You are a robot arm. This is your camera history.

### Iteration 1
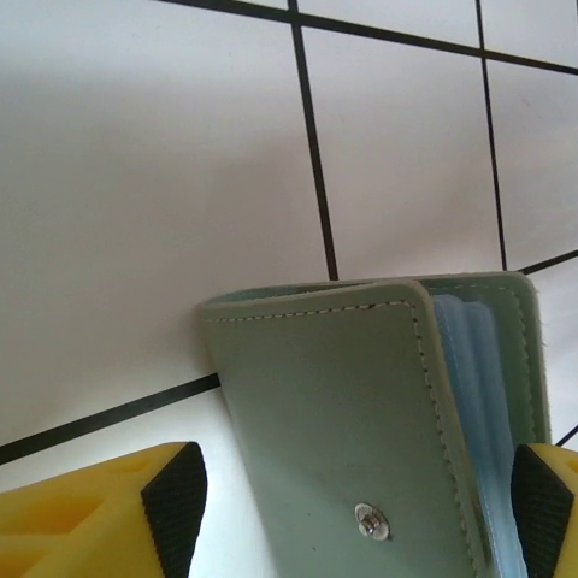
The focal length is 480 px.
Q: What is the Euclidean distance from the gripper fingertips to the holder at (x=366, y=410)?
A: 1.1 cm

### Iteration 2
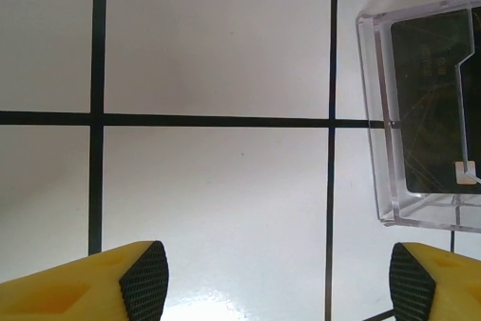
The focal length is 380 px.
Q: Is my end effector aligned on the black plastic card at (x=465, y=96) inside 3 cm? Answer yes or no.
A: no

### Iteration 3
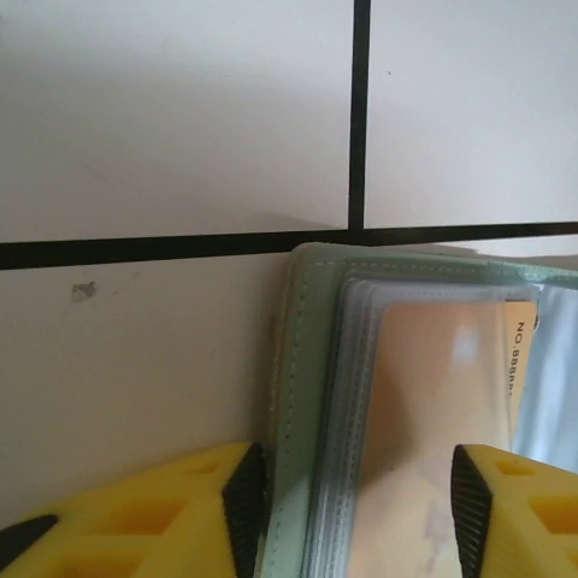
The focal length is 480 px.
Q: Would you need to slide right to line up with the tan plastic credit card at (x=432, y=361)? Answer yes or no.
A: yes
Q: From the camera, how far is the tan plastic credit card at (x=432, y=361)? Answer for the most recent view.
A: 9.5 cm
